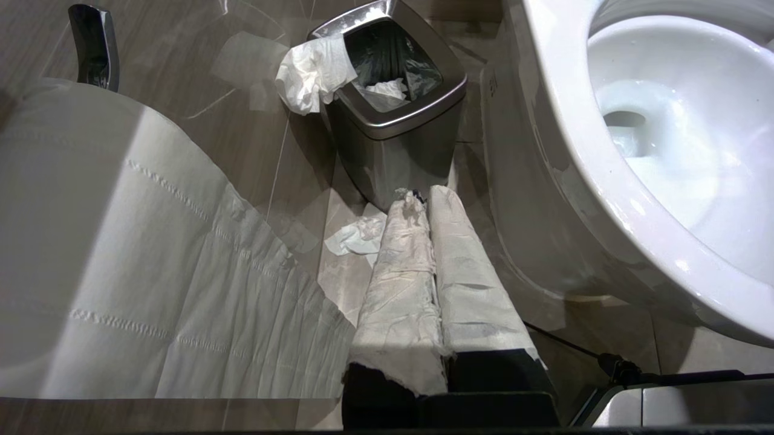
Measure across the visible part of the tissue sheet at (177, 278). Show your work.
True span ≈ 11.8 cm
Opposite edges: (177, 126), (177, 397)
Apparent span = 397 - 126 = 271 px
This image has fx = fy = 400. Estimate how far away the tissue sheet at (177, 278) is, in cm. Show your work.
Depth = focal length * true span / apparent span = 400 * 11.8 / 271 = 17.4 cm
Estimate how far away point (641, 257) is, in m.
0.318
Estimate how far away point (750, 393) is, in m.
0.421
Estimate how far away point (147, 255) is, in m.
0.151
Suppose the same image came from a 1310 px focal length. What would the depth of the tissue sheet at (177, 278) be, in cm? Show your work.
Depth = focal length * true span / apparent span = 1310 * 11.8 / 271 = 57.0 cm
